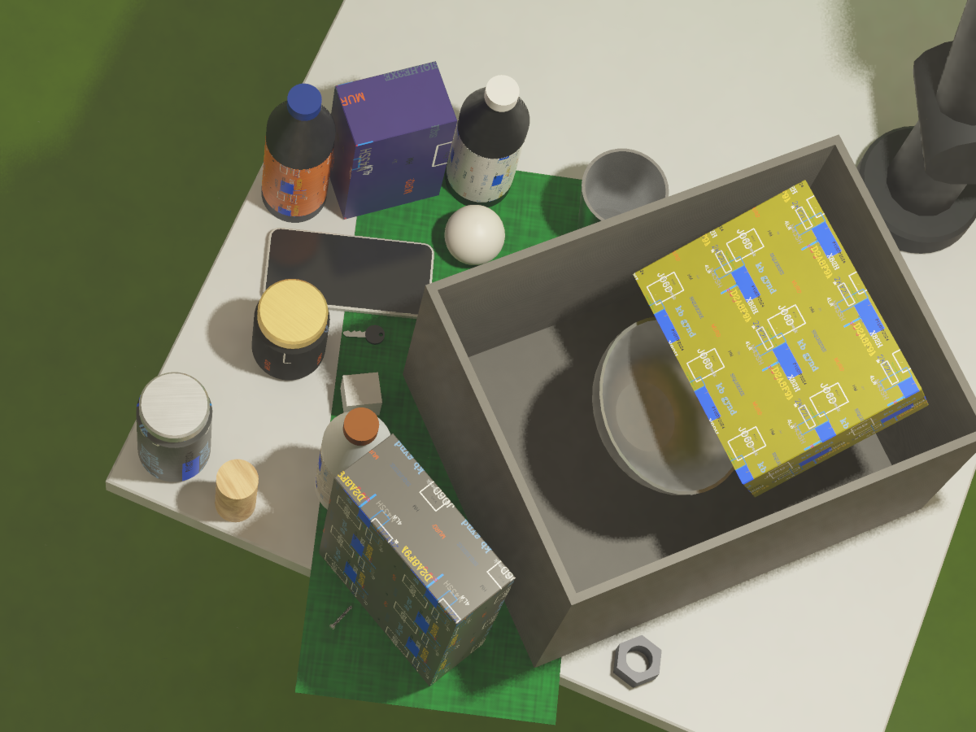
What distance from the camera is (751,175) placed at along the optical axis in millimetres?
2143

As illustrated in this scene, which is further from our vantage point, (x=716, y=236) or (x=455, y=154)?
(x=455, y=154)

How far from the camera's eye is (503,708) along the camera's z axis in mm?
2176

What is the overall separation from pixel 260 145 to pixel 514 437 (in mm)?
907

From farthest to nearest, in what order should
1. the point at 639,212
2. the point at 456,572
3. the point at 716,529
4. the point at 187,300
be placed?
the point at 187,300
the point at 716,529
the point at 639,212
the point at 456,572

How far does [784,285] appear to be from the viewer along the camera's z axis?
2.072 meters

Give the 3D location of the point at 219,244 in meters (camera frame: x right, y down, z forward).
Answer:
(-0.328, -0.148, 2.994)

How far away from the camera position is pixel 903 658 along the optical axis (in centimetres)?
223.8

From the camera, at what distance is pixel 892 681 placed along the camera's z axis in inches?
87.76

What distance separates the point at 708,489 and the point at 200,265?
1032 mm

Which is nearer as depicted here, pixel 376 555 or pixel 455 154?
pixel 376 555

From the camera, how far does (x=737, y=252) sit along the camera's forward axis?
2.090m

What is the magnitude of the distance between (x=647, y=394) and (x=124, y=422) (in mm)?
921

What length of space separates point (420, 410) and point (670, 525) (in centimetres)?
25.2

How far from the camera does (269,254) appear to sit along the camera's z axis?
2.291 metres

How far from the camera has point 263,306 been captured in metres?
2.181

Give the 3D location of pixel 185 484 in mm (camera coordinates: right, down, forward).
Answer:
(-273, 107, 2213)
